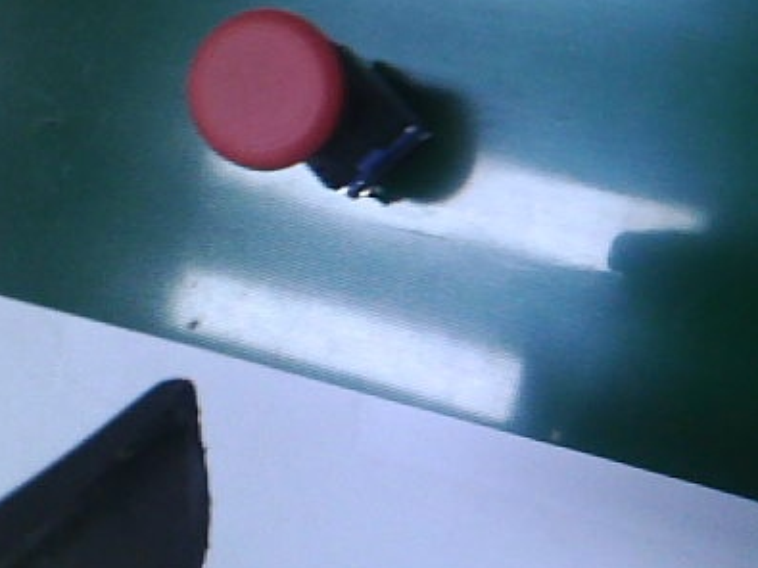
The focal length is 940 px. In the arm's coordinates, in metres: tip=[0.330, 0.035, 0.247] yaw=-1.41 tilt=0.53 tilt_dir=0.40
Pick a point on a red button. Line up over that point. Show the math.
Red button: at (267, 87)
Where the gripper would land: (596, 380)
Offset right in the picture ≈ -0.069 m
Offset up in the picture ≈ 0.071 m
Picture right, in the arm's axes = (cos(yaw), sin(yaw)) = (cos(-1.41), sin(-1.41)) = (0.160, -0.987)
Picture up, in the arm's axes = (-sin(yaw), cos(yaw)) = (0.987, 0.160)
Move = offset right × picture right + offset up × picture up = -0.069 × (0.160, -0.987) + 0.071 × (0.987, 0.160) = (0.059, 0.079) m
Target = tip + move = (0.330, 0.035) + (0.059, 0.079) = (0.389, 0.114) m
Distance to move = √(0.059² + 0.079²) = 0.099 m
Lined up to begin with (within 0.02 m)? 0.099 ≥ 0.02, so no
